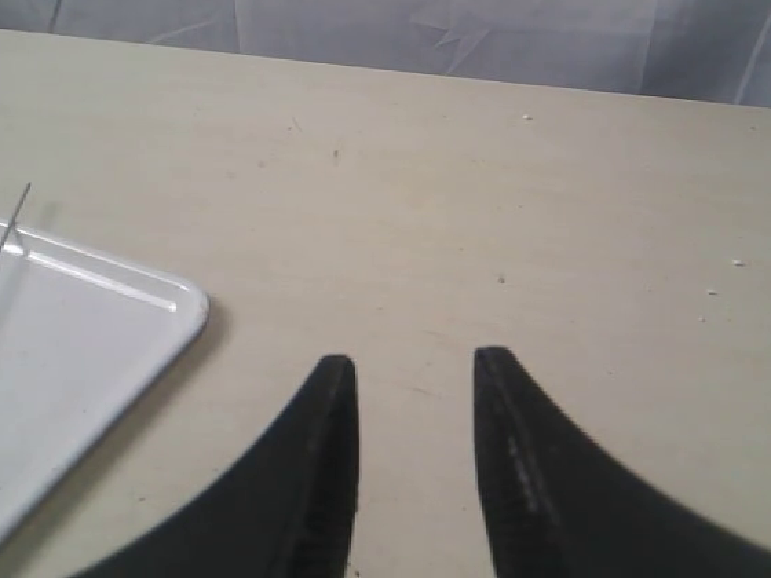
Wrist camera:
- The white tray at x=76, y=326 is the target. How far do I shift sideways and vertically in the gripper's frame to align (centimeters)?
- 17 cm to the left / 11 cm down.
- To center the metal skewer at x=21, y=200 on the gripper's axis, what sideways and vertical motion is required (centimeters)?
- 26 cm to the left / 8 cm down.
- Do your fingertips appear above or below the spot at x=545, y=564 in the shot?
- Above.
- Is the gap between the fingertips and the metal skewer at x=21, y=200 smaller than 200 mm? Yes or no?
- No
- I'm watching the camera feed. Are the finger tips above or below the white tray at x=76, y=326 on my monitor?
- Below.
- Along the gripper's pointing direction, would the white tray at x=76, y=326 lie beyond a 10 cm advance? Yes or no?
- Yes
